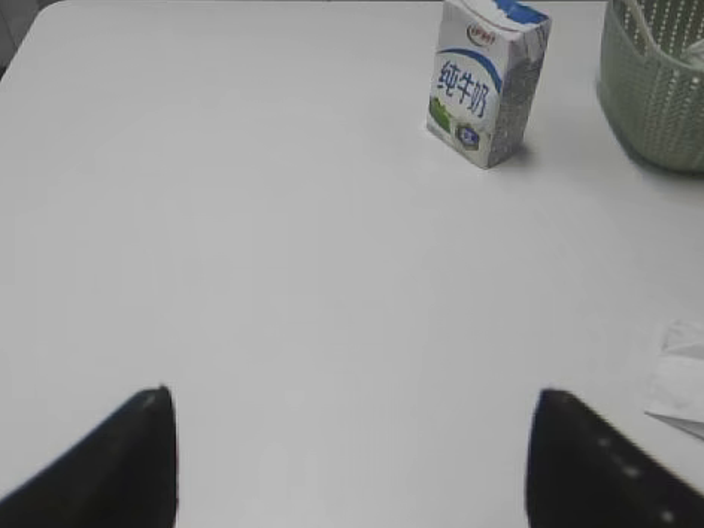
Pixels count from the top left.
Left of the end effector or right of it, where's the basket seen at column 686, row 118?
right
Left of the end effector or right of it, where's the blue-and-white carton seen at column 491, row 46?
right
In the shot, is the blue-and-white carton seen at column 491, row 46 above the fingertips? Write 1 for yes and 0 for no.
1
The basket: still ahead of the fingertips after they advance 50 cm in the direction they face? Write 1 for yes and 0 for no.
0
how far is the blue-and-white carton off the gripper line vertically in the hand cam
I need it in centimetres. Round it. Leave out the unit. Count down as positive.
-3
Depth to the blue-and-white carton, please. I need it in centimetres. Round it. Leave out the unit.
46
